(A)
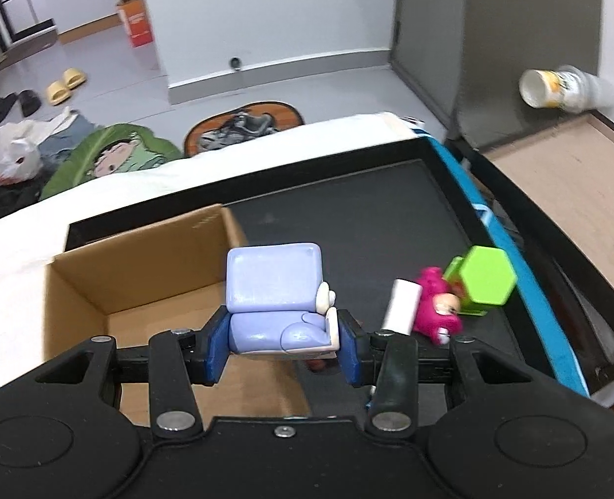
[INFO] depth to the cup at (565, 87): 45.4 centimetres
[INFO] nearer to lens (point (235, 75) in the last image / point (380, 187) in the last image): point (380, 187) in the last image
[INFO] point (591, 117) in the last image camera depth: 53.6 centimetres
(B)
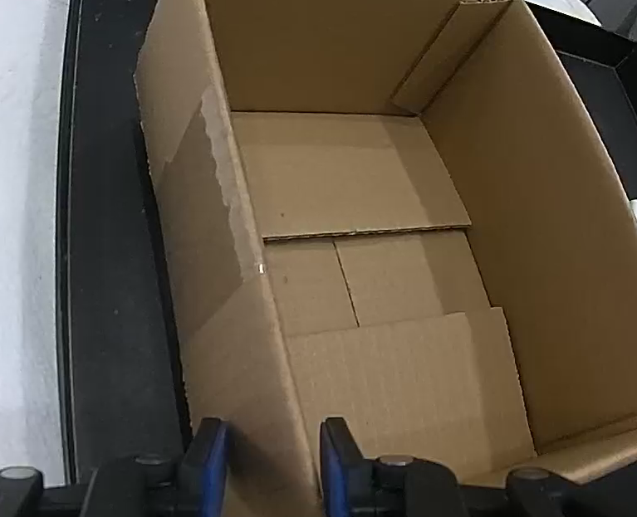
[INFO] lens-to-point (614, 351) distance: 22.0 centimetres
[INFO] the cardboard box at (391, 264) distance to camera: 28.1 centimetres
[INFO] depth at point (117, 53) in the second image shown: 28.5 centimetres
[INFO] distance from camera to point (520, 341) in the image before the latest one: 28.9 centimetres
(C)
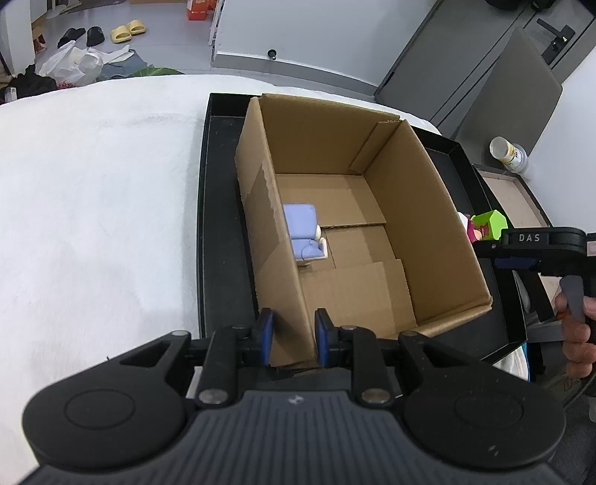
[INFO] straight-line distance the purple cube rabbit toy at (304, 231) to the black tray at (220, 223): 8.5 centimetres
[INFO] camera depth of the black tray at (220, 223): 24.8 centimetres
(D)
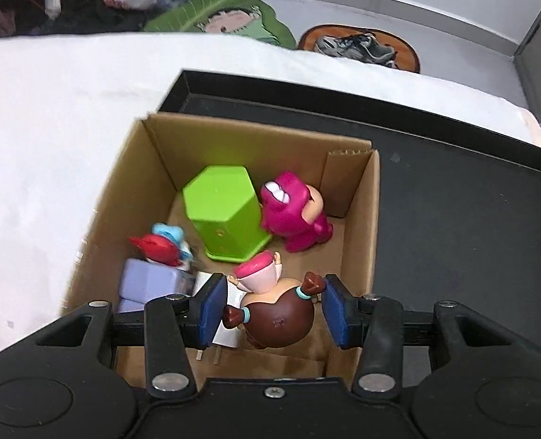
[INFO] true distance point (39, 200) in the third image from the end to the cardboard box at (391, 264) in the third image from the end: 15.7 centimetres
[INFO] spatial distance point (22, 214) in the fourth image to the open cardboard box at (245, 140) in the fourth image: 24.9 centimetres
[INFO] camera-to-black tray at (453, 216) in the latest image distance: 29.5 centimetres
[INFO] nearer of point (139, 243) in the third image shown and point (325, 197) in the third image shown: point (139, 243) in the third image shown
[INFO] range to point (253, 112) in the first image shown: 122.4 centimetres
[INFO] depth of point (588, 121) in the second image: 23.5 centimetres
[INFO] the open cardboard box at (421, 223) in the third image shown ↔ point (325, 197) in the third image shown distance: 10.3 centimetres
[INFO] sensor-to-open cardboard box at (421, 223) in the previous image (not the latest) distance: 24.5 centimetres
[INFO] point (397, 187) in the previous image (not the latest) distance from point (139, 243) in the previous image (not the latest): 25.6 centimetres
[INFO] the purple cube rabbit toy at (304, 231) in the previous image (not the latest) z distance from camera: 21.0 centimetres
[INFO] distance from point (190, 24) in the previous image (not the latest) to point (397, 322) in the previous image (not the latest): 197.2 centimetres
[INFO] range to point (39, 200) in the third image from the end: 23.8 centimetres
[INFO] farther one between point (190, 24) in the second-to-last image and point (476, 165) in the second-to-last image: point (190, 24) in the second-to-last image
